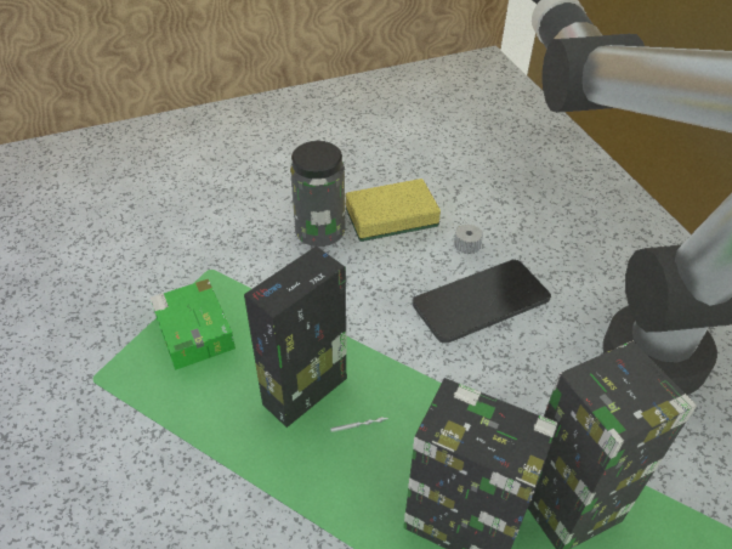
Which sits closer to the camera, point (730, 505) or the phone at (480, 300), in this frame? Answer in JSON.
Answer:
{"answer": "point (730, 505)"}
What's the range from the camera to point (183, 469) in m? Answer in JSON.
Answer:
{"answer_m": 0.69}
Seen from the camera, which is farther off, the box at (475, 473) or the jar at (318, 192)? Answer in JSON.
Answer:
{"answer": "jar"}
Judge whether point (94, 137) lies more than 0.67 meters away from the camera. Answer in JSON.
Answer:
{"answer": true}
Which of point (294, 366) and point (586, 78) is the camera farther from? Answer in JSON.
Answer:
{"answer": "point (586, 78)"}
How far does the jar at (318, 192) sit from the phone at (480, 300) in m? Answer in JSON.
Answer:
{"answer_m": 0.23}
